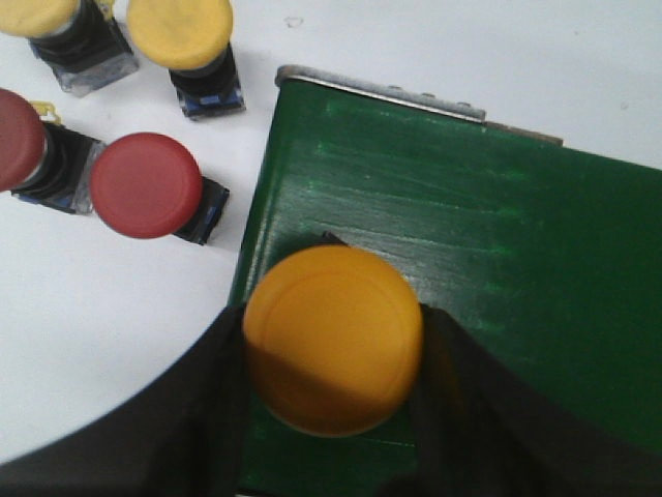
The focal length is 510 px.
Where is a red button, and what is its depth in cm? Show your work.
Location: (146, 181)
Endpoints: (90, 185), (201, 185)
Span in pixels = 201 - 90 = 111 px
Physical span: about 3.8 cm
Depth = focal length * physical span / span in pixels = 510 * 3.8 / 111 = 17.5 cm
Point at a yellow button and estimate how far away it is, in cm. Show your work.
Location: (334, 321)
Endpoints: (332, 245), (332, 435)
Span in pixels = 435 - 245 = 190 px
Physical span: about 4.1 cm
Depth = focal length * physical span / span in pixels = 510 * 4.1 / 190 = 11.0 cm
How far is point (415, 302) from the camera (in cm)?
11.7
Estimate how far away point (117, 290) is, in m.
0.249
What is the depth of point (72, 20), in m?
0.195
